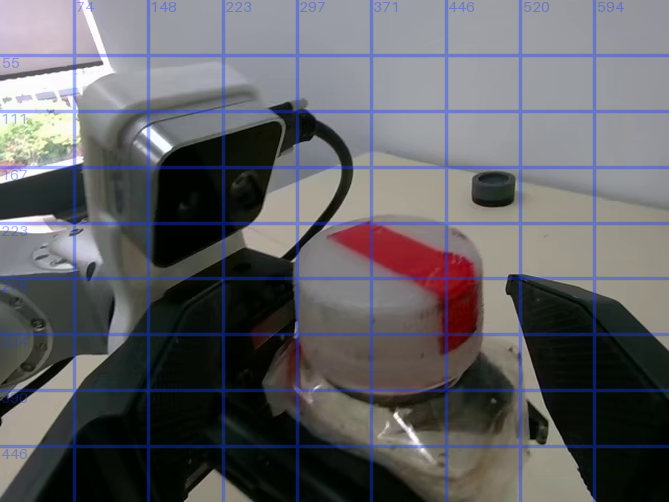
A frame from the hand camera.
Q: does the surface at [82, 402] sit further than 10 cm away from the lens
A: No
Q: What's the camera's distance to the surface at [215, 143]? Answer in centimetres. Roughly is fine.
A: Around 10 cm
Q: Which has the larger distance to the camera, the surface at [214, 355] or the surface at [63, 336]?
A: The surface at [63, 336]
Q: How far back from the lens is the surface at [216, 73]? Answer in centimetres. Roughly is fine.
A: Around 11 cm
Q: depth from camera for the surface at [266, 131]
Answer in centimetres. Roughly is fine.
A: Around 11 cm
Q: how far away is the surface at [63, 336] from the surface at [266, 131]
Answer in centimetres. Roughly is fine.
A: Around 14 cm
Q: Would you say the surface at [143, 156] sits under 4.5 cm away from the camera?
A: No
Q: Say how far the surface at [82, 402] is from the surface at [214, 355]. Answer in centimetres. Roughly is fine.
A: Around 3 cm
